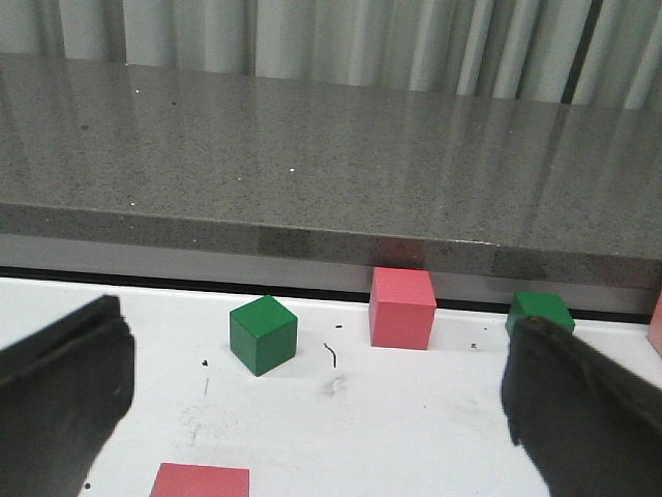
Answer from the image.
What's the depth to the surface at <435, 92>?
Around 110.2 cm.
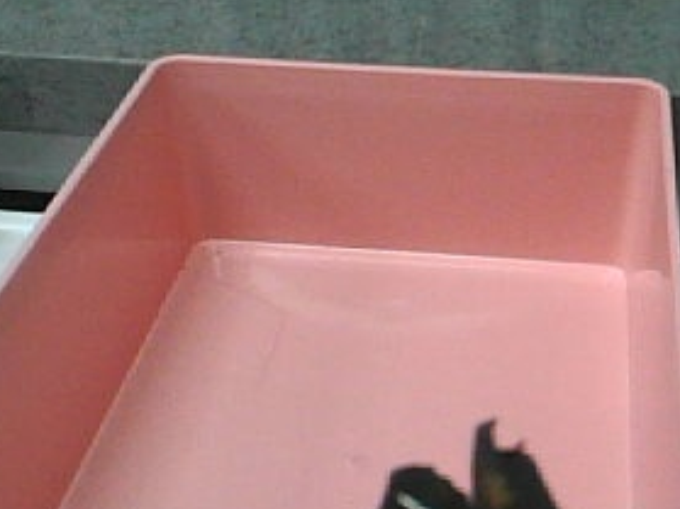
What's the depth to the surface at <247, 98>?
Around 56.5 cm.
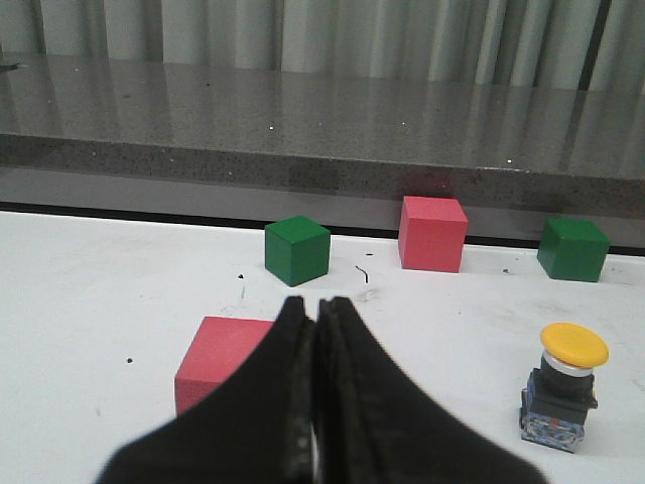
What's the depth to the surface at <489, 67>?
Around 110.1 cm.
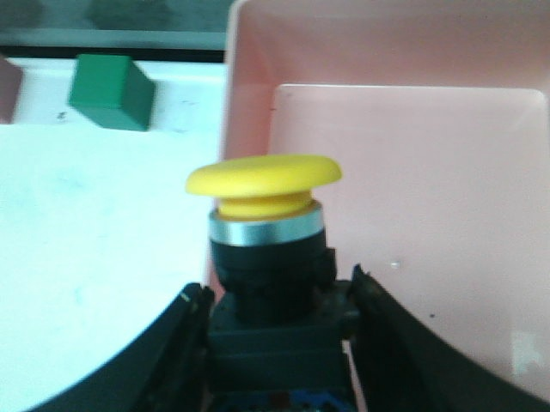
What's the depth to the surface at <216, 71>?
Around 38.2 cm.
